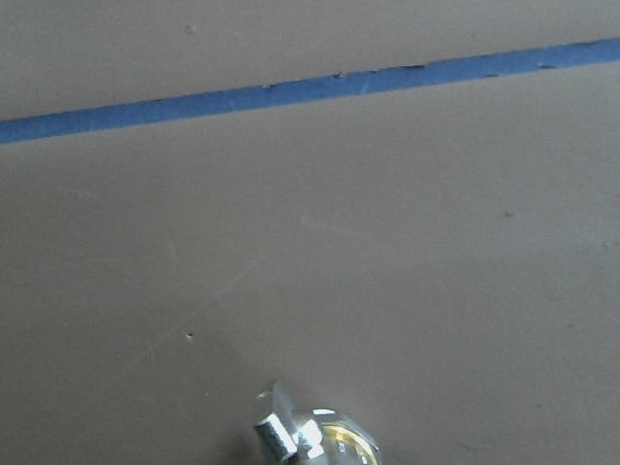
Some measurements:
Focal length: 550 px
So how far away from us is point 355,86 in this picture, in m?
0.24 metres
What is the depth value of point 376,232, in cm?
24 centimetres
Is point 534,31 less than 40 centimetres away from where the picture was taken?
Yes
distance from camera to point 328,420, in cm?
23 centimetres
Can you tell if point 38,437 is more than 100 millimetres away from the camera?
Yes
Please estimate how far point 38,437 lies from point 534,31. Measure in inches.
11 inches
